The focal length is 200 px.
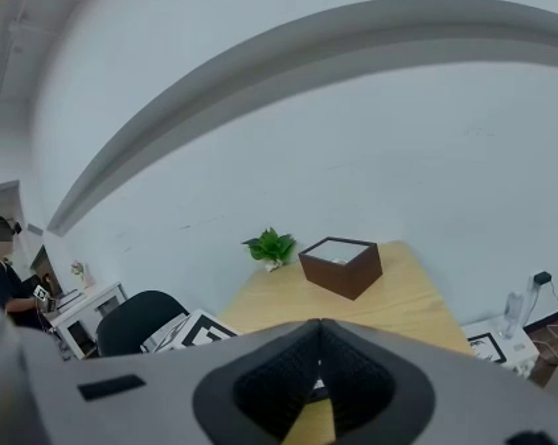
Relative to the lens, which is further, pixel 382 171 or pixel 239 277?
pixel 239 277

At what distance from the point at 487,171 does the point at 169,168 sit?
132.4cm

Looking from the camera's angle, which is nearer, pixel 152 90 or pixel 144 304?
pixel 152 90

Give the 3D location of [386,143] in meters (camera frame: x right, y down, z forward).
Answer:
(0.352, -0.271, 0.578)

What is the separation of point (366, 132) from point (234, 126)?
0.50 metres

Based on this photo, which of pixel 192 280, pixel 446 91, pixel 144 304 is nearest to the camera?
pixel 446 91

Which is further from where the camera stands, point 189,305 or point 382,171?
point 189,305

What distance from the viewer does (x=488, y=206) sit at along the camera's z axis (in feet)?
1.59

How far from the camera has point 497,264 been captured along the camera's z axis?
507mm

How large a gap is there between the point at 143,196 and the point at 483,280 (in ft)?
5.55

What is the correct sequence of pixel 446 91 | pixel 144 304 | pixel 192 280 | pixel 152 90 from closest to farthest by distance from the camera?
pixel 446 91, pixel 152 90, pixel 144 304, pixel 192 280

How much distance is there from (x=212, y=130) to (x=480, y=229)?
1.13 meters

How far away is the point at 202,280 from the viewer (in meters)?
1.02

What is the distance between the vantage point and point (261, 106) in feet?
2.27

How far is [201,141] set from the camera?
2.666ft

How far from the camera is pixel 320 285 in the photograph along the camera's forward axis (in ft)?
1.84

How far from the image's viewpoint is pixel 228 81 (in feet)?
2.31

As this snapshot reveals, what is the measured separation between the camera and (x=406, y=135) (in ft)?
1.79

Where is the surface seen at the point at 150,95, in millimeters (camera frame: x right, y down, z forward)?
(-523, -486, 667)

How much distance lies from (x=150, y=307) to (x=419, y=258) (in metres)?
1.23

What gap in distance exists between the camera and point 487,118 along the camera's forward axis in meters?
0.42

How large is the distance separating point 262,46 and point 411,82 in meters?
0.51

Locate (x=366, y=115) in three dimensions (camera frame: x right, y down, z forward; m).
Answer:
(0.282, -0.364, 0.578)
